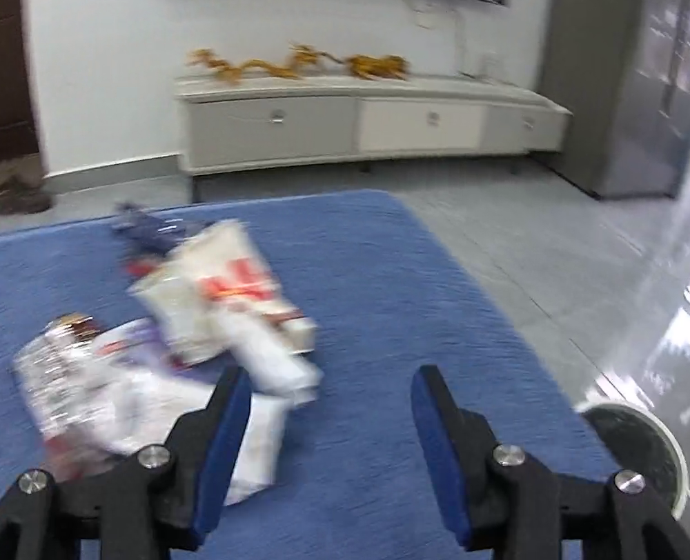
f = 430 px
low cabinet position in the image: column 372, row 125
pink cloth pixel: Not in frame
